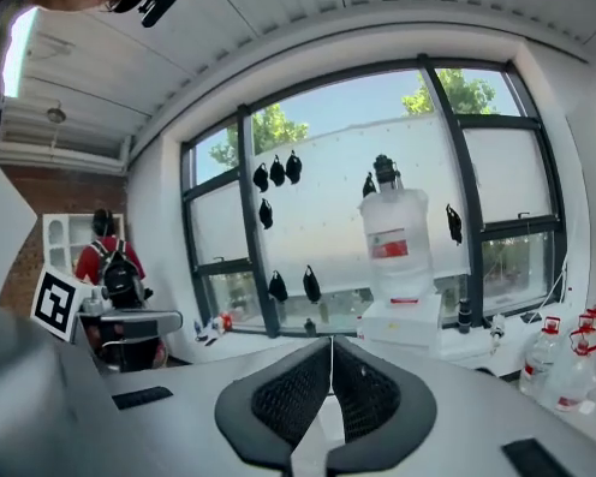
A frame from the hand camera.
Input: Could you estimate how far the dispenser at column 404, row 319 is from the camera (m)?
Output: 0.54 m
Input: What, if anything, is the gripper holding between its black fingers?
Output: Nothing visible
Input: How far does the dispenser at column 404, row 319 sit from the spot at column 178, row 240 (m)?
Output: 2.15 m
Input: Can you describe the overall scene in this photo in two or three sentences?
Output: A wide-angle view shows a bright room with a large dark-framed window, several small black objects scattered across it, and treetops outside. A large translucent water jug with a black top stands in front of the window, with more clear bottles at the right. At the left, a person in red wearing a backpack stands near a brick wall and a white cabinet.
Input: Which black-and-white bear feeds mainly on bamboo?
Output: Giant panda
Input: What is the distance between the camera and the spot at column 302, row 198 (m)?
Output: 1.45 m
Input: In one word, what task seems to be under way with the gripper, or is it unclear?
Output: Unclear
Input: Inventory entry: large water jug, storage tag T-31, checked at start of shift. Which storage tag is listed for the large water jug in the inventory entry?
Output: T-31
